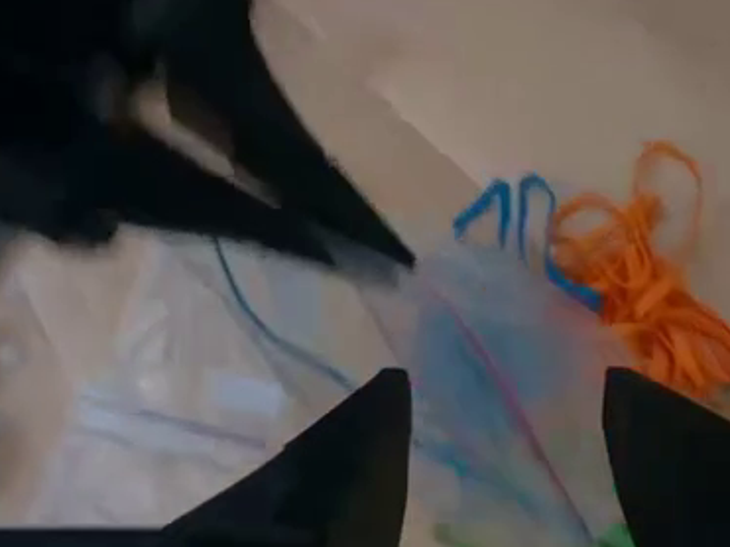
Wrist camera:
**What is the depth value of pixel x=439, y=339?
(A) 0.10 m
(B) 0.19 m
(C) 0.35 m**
(C)

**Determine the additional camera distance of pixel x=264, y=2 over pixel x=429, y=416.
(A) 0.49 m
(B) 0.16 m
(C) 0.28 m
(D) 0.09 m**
(B)

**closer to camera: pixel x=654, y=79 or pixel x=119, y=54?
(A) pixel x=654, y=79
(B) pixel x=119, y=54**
(B)

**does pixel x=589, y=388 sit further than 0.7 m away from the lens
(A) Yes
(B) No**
(B)

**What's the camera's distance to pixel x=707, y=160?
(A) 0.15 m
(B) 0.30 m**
(B)

